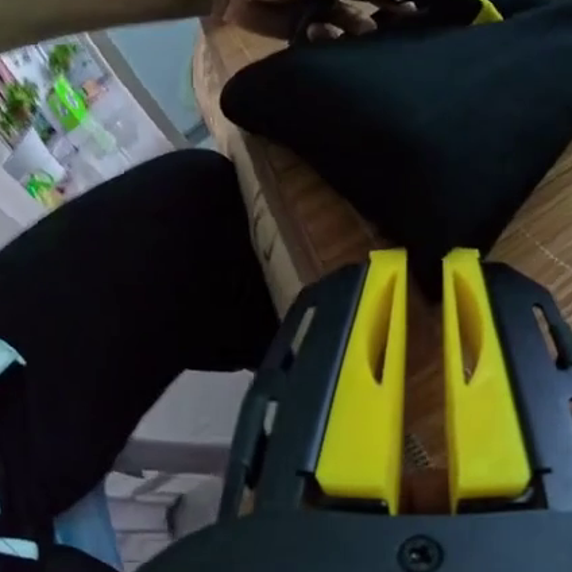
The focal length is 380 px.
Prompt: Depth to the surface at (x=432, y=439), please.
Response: About 157 millimeters.

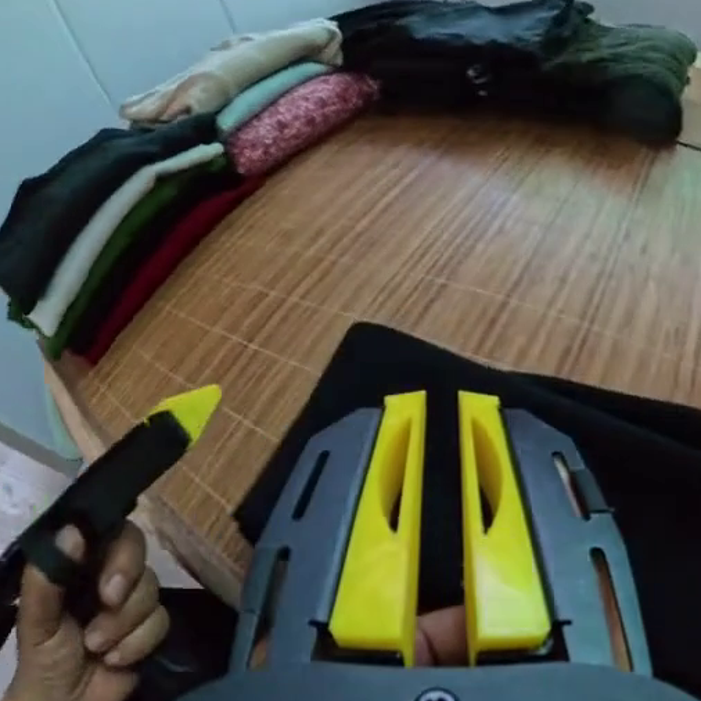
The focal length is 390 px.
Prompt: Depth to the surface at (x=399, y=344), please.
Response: About 286 millimeters.

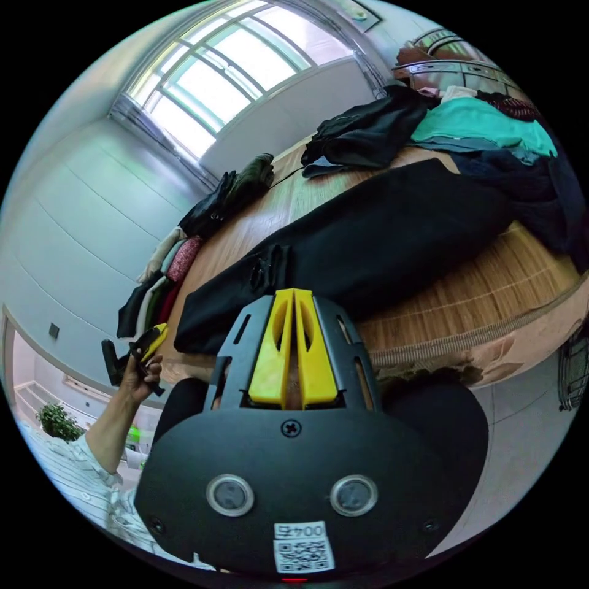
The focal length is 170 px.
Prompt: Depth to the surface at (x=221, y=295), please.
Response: About 355 millimeters.

